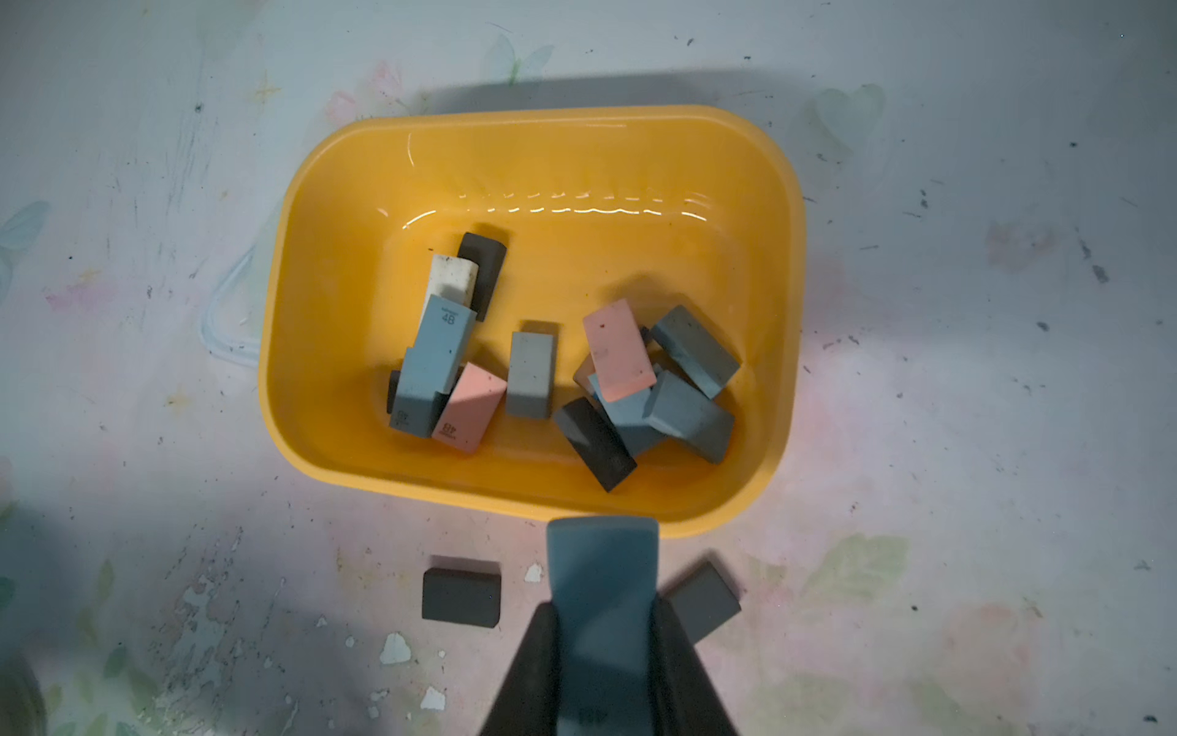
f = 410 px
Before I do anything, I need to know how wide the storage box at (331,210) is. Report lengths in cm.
Roughly 16.5 centimetres.
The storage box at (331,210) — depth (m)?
Roughly 0.223 metres.
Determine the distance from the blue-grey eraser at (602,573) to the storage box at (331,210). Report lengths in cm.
Roughly 23.3 centimetres.
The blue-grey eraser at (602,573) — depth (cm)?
Roughly 8.5 centimetres.
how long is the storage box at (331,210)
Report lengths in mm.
Roughly 247 millimetres.
